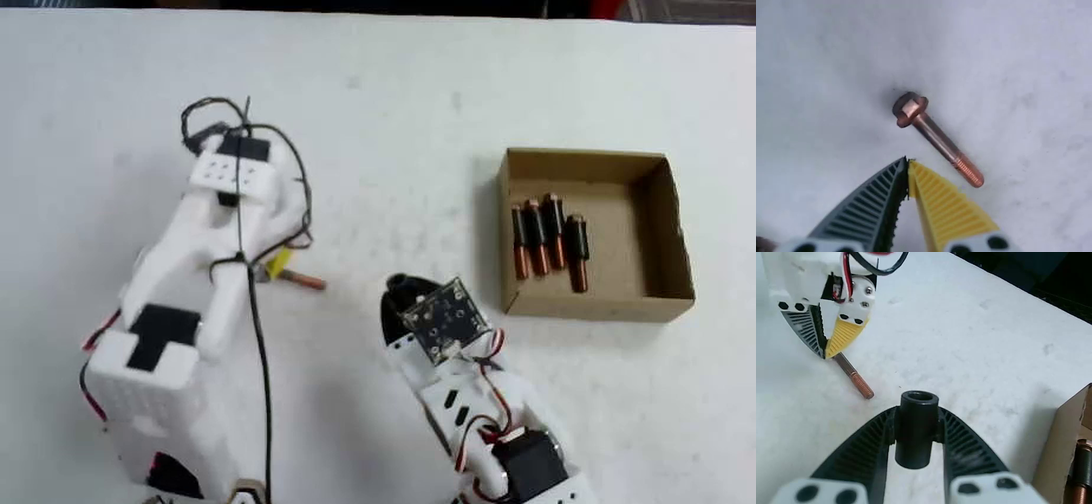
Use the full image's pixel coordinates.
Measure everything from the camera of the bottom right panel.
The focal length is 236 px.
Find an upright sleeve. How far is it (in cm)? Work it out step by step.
Location: (916, 436)
Opposite edges: (912, 469), (919, 390)
Size in pixels = √((919 - 912)² + (469 - 390)²) = 79 px
True size ≈ 4.2 cm
Distance = focal length · true size / size in pixels = 236 · 4.2 / 79 = 12.5 cm
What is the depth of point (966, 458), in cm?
9.1
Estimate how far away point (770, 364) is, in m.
0.233
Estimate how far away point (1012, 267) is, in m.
0.513
